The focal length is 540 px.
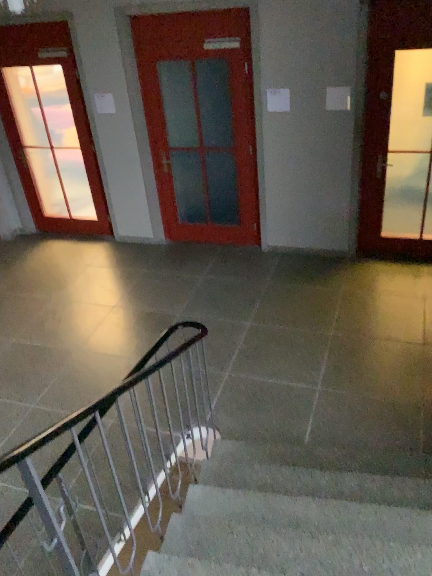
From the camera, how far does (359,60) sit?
15.1 ft

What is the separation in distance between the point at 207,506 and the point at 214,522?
13 centimetres

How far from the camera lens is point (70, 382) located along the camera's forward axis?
4359 millimetres

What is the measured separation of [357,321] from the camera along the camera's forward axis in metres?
4.77

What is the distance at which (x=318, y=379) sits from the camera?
164 inches

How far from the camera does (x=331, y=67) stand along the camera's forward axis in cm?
468

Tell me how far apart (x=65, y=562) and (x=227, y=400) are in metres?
2.22

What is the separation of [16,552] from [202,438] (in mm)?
1262

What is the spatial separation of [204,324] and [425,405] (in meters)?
1.95

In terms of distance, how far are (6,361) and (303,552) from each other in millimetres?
3220

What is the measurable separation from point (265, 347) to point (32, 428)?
1.94 metres

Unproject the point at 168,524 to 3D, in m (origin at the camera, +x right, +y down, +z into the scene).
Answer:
(-0.22, 1.12, 2.59)

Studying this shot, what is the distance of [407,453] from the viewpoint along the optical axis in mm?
3393

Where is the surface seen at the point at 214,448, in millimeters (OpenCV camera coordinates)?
(-8, 1009, 3418)

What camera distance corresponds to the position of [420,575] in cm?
225

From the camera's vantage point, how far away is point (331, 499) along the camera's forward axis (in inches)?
110

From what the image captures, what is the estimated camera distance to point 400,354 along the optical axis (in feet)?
14.2

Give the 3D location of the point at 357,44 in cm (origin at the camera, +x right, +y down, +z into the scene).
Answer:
(119, -205, 452)
